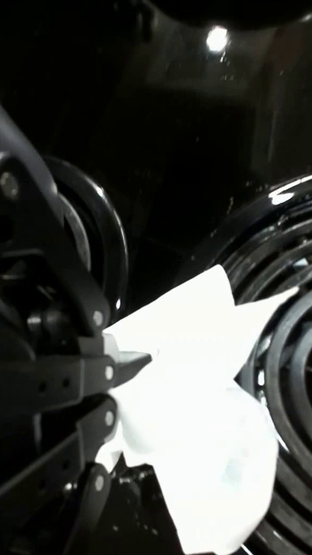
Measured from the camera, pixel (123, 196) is 25.5 centimetres away.
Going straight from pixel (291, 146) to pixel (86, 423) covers 20.7 centimetres.
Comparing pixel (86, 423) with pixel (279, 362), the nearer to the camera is pixel (86, 423).
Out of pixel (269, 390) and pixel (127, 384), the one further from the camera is pixel (269, 390).
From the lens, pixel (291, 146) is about 24.4 centimetres away.
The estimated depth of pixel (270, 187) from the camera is 23.6 centimetres.
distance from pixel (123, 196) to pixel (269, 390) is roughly 14.7 centimetres
